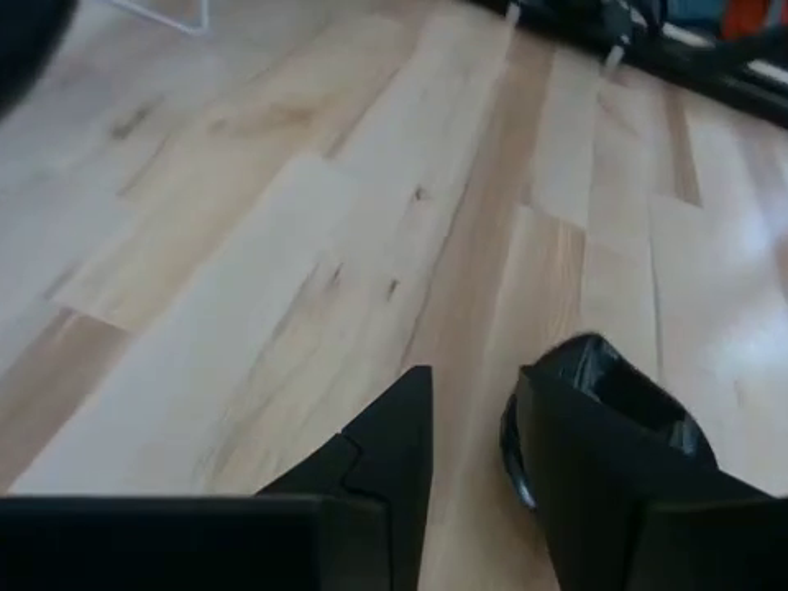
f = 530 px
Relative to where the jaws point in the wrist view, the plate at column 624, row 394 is 57 millimeters down.
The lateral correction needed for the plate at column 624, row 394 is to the right.
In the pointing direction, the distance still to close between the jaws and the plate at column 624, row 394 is 98 millimeters.
